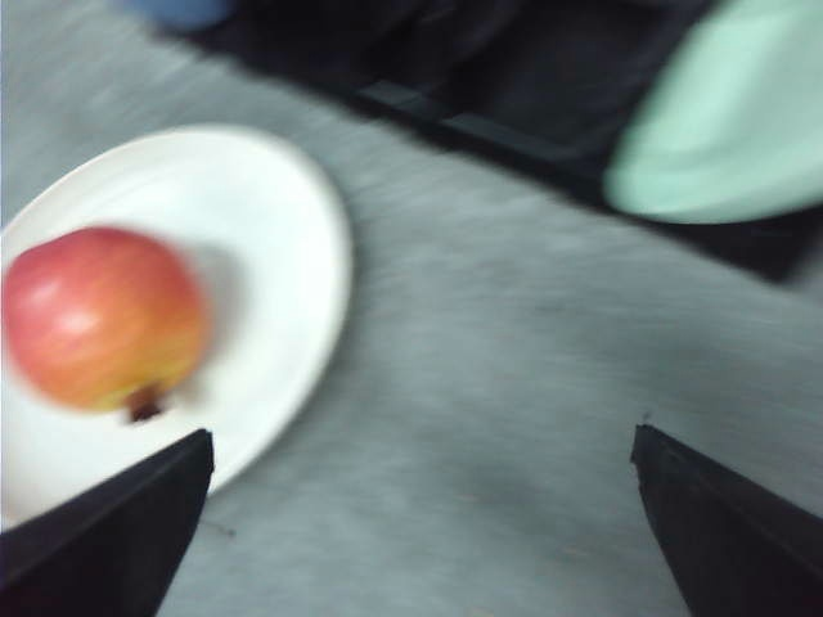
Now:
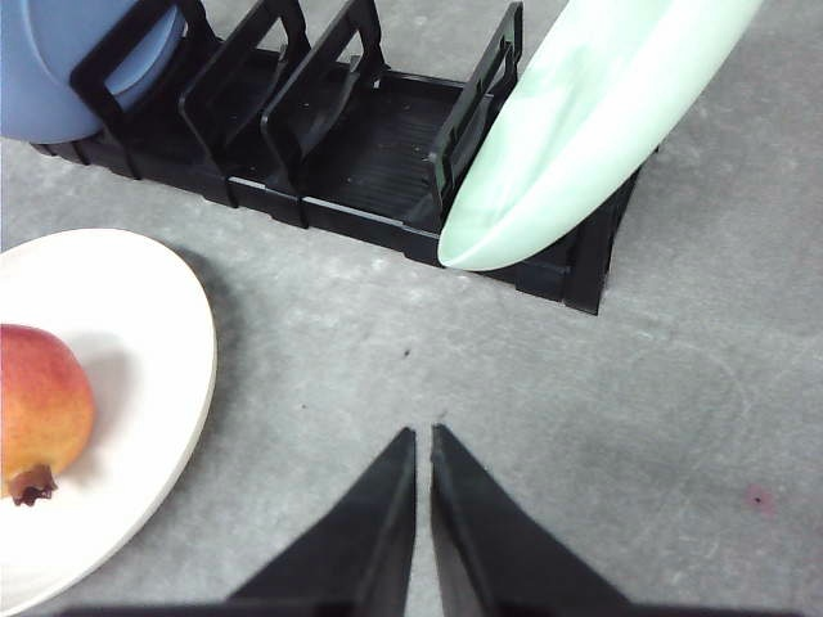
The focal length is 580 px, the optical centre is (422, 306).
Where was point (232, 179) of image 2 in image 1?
[364, 90]
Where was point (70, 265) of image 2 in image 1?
[185, 168]
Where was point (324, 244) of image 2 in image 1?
[463, 175]
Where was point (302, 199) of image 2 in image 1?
[444, 122]
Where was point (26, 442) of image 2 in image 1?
[141, 355]
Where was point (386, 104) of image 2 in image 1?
[544, 19]
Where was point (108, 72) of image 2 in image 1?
out of view
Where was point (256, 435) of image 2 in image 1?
[376, 377]
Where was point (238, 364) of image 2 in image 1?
[359, 297]
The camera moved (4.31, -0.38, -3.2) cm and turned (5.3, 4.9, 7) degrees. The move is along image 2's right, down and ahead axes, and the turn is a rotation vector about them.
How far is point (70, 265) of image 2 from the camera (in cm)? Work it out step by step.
In image 1: (185, 168)
Lens distortion: small
Corrected for the turn = (185, 168) rotated by (-5.3, -4.9, -7) degrees = (117, 253)
Parallax in x = 117 - 70 = 47 px
Pixels from centre = 117 - 422 = -305 px
Depth = (focal length * move right - pixels from centre * move ahead) / parallax = (580 * 4.31 - (-305) * (-3.2)) / 47 = (2499.8 - 976) / 47 = 1523.8 / 47 = 32.4 cm
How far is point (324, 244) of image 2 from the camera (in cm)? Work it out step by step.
In image 1: (463, 175)
Lens distortion: small
Corrected for the turn = (463, 175) rotated by (-5.3, -4.9, -7) degrees = (400, 229)
Parallax in x = 400 - 324 = 76 px
Pixels from centre = 400 - 422 = -22 px
Depth = (focal length * move right - pixels from centre * move ahead) / parallax = (580 * 4.31 - (-22) * (-3.2)) / 76 = (2499.8 - 70.4) / 76 = 2429.4 / 76 = 32.0 cm
